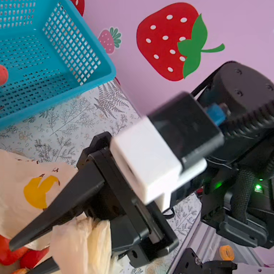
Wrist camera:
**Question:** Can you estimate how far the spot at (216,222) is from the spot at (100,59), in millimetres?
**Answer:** 429 mm.

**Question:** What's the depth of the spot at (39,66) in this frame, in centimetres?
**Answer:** 54.8 cm.

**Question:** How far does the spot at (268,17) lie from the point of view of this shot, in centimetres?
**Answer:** 54.9 cm.

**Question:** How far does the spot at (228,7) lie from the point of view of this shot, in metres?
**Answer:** 0.574 m.

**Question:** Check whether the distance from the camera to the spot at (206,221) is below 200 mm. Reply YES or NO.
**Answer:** NO.

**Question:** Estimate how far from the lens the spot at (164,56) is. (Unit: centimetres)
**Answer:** 68.0 cm.

